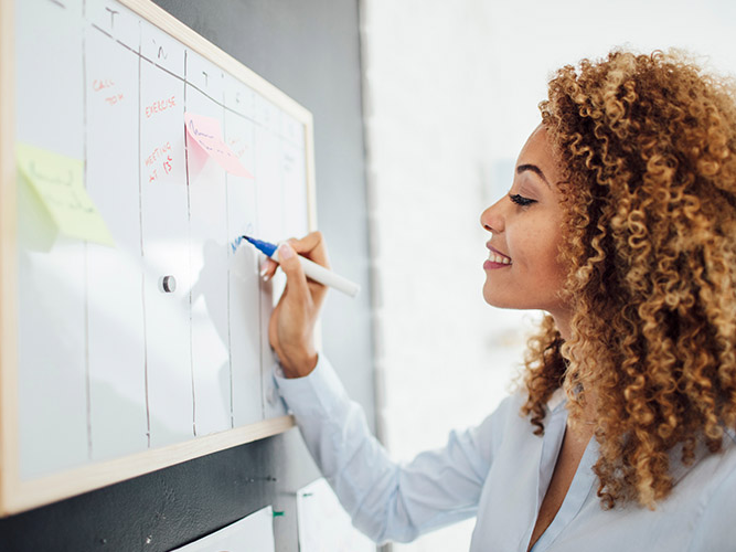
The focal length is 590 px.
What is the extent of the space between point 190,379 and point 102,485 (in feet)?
0.51

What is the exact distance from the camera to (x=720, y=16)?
1.50 m

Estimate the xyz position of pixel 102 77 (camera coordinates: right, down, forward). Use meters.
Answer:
(-0.24, -0.18, 0.55)

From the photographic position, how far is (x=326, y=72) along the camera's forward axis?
1.11 m

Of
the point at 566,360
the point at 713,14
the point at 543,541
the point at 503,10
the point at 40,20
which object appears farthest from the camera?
the point at 503,10

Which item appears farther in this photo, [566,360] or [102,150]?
[566,360]

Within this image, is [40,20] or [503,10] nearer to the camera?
[40,20]

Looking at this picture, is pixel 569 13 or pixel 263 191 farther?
pixel 569 13

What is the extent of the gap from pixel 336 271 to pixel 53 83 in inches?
25.5

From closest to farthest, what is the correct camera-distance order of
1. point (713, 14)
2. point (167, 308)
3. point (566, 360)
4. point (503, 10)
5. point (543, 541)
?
point (167, 308) < point (543, 541) < point (566, 360) < point (713, 14) < point (503, 10)

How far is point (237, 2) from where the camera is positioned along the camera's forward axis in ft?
2.73

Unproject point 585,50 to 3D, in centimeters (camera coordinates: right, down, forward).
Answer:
(65, -67, 171)

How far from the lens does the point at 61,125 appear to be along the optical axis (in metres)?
0.50

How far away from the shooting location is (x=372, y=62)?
1.30m

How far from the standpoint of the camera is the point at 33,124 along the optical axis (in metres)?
0.48

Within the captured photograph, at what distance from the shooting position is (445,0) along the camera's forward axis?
176 cm

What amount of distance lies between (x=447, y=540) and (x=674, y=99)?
4.07ft

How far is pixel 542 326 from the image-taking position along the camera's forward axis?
1069 mm

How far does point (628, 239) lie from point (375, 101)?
744 millimetres

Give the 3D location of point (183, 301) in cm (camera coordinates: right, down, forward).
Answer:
(-20, 3, 65)

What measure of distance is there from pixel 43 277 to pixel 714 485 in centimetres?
73

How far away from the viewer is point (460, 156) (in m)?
1.81

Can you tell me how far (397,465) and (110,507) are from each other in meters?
0.54
